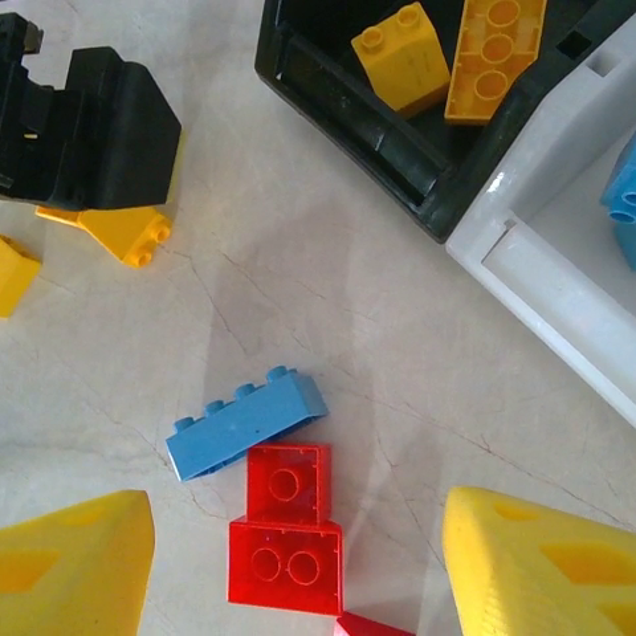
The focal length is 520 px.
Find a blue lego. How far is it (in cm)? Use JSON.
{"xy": [263, 414], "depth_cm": 21.0}
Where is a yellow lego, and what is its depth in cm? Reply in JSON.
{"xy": [398, 52], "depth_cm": 21.6}
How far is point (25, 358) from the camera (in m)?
0.290
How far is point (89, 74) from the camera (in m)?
0.196
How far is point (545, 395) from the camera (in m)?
0.207
